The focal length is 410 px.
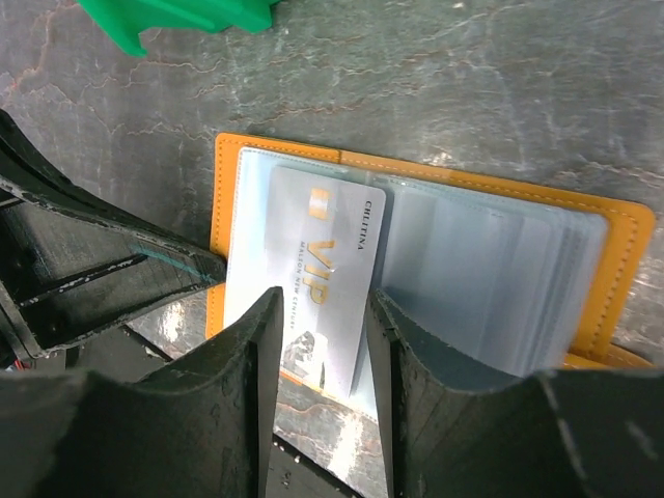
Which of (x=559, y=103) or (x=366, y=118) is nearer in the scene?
(x=559, y=103)

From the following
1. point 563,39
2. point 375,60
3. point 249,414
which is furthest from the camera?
point 375,60

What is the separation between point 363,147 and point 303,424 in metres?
0.130

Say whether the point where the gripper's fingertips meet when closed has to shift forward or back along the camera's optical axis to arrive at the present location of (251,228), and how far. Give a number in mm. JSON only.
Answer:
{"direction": "forward", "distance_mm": 35}

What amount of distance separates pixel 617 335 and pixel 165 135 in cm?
21.5

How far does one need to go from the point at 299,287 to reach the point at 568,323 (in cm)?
10.0

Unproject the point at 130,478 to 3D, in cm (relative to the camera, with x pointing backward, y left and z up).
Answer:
(-3.9, 2.0, -2.2)

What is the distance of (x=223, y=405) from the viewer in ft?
0.207

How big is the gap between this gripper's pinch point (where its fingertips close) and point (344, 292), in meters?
0.015

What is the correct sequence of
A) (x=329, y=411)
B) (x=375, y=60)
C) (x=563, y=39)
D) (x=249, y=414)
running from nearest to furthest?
(x=249, y=414), (x=563, y=39), (x=375, y=60), (x=329, y=411)

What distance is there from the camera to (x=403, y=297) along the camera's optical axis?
0.152 metres

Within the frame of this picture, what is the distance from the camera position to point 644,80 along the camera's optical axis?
111 mm

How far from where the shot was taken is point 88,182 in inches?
10.11

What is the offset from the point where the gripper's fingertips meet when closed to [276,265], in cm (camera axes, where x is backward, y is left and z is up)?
(-3.0, 2.1, 1.1)

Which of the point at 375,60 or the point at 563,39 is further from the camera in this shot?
the point at 375,60

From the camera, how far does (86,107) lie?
0.810 ft

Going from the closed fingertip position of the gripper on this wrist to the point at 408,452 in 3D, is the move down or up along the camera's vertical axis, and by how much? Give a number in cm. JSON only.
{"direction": "down", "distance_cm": 1.9}

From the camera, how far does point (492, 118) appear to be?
13.2 cm

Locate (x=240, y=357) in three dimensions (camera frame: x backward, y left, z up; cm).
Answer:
(-8.6, 1.9, -2.3)

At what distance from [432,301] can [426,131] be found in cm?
6.1

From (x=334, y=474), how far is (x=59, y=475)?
0.181m

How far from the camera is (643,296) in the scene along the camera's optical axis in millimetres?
118

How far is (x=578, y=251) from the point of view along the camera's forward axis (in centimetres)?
12.3

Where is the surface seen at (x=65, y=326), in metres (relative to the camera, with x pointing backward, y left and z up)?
(-0.174, 0.114, -0.033)

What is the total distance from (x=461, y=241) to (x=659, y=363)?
0.067m

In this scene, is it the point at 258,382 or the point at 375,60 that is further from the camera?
the point at 375,60

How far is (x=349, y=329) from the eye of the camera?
164mm
